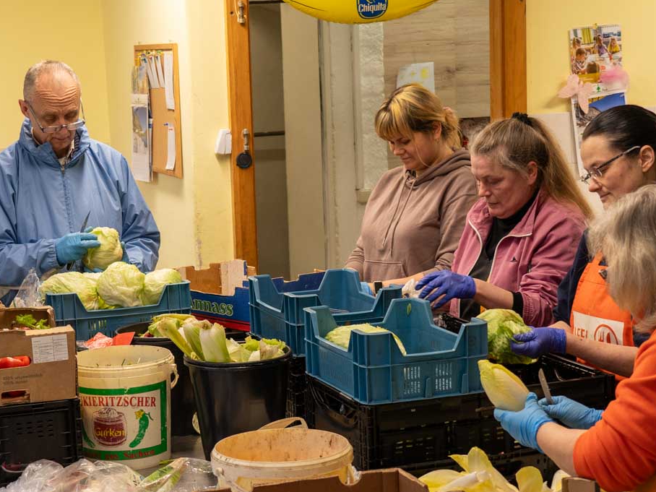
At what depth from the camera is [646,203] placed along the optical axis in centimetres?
224

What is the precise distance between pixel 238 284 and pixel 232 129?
2130 millimetres

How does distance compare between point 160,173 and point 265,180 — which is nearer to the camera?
point 160,173

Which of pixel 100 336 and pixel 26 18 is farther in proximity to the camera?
pixel 26 18

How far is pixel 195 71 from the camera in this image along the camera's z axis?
18.1ft

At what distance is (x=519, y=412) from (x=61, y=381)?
1051 millimetres

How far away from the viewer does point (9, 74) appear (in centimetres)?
674

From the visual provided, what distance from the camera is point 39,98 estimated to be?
14.4ft

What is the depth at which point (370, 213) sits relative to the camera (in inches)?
189

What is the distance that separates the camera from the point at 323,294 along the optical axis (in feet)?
11.3

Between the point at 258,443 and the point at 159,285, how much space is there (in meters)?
1.10

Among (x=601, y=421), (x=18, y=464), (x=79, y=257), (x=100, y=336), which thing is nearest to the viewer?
(x=601, y=421)

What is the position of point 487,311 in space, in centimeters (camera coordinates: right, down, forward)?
(41, 17, 305)

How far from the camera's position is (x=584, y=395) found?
111 inches

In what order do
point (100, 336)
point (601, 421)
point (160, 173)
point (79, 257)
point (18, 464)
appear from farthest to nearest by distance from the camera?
point (160, 173)
point (79, 257)
point (100, 336)
point (18, 464)
point (601, 421)

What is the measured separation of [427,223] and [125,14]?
9.19ft

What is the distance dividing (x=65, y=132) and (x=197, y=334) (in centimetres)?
179

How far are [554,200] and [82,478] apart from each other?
1.87 meters

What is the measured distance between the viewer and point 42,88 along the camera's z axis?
14.3ft

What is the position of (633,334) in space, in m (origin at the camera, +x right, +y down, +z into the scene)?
(0.77, 0.23, 3.02)

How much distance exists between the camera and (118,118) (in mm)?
6884

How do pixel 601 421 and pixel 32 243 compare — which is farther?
pixel 32 243

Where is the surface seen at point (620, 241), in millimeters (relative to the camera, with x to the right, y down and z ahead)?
(554, -7, 2262)
